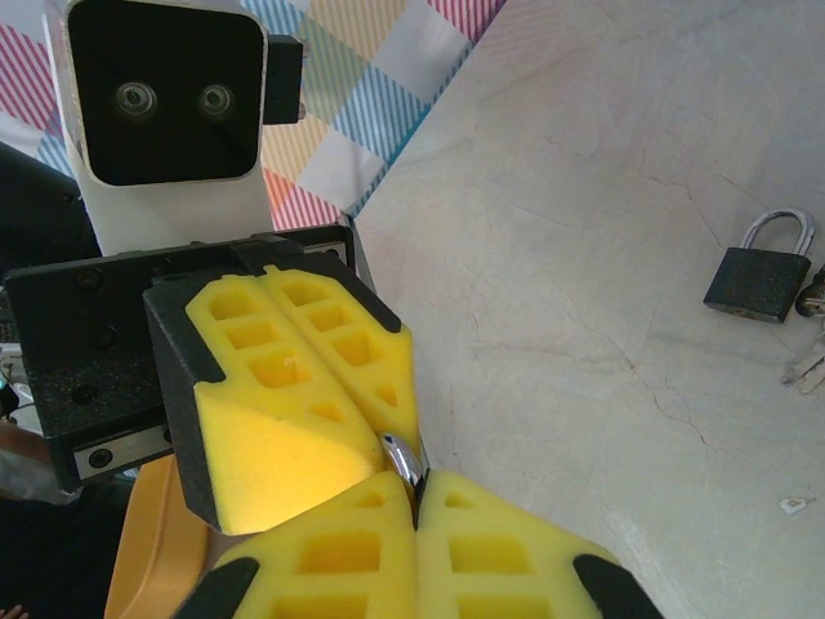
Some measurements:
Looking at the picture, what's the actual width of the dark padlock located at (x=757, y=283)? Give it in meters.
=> Approximately 0.031m.
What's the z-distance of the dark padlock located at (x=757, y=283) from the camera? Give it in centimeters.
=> Its depth is about 21.2cm.
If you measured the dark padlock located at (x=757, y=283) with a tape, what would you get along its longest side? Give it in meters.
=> I'd say 0.052m.
